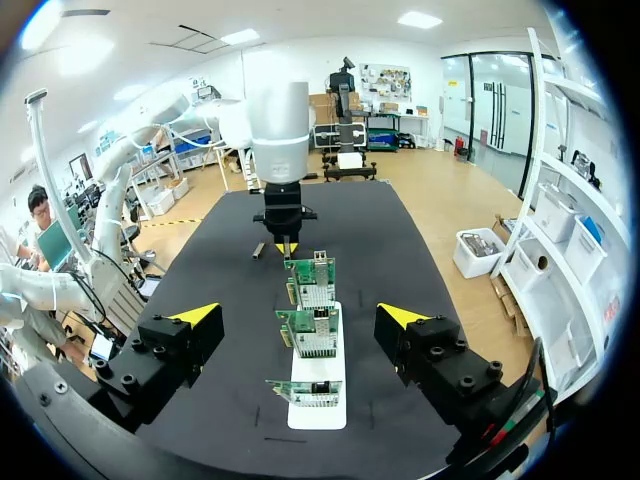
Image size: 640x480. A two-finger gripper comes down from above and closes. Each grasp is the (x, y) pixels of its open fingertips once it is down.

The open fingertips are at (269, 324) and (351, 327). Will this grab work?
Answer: Yes

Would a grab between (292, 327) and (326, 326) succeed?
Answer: No

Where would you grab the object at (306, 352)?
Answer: [[272, 321], [349, 324]]

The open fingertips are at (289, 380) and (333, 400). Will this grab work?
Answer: No

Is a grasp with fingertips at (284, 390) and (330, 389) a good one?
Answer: No

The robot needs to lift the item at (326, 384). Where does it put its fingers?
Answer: [[298, 409], [314, 371]]

